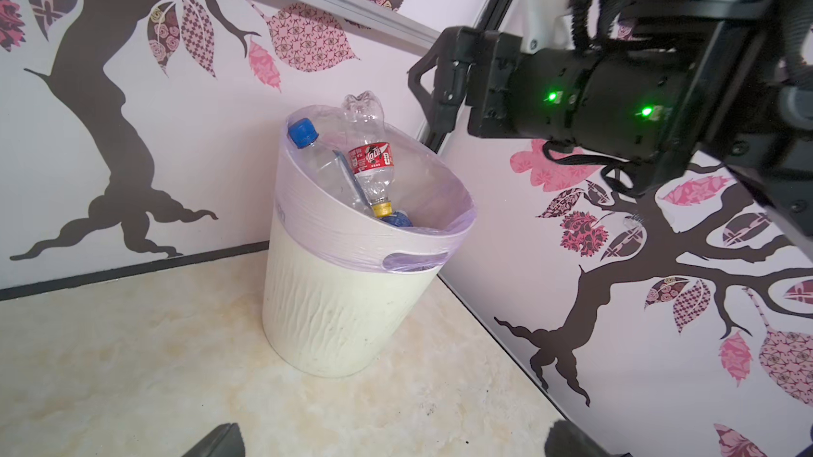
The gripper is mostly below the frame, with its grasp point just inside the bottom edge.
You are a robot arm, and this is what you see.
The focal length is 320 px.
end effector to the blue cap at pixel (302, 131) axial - 0.35 metres.
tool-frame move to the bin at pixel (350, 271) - 0.05 metres left, then 0.09 metres down, then 0.26 metres forward.
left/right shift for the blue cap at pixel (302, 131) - 0.11 metres left.
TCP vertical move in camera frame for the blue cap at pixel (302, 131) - Up.
